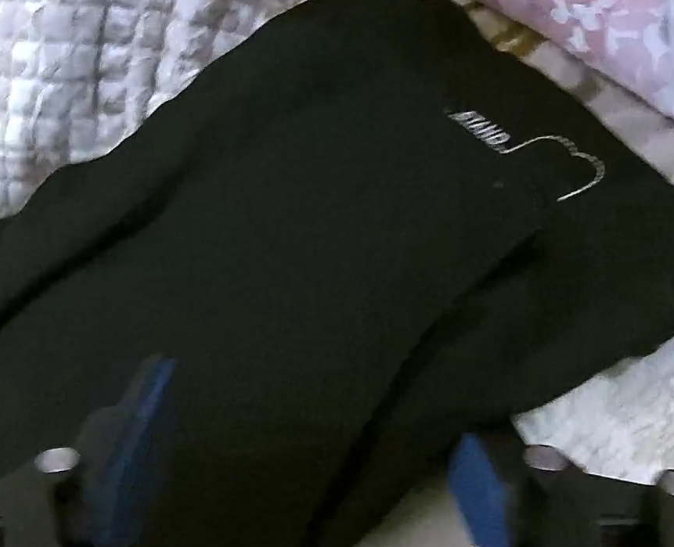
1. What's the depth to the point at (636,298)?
10.4 centimeters
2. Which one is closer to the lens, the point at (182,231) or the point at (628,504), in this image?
the point at (628,504)
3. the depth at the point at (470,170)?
15.9 centimeters
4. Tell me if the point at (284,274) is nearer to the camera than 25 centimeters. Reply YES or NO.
YES
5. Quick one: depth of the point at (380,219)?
15.9 centimeters
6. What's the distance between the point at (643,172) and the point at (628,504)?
10.5 centimeters
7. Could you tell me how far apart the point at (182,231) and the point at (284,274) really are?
8.0 centimeters
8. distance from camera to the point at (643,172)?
12.9 centimeters
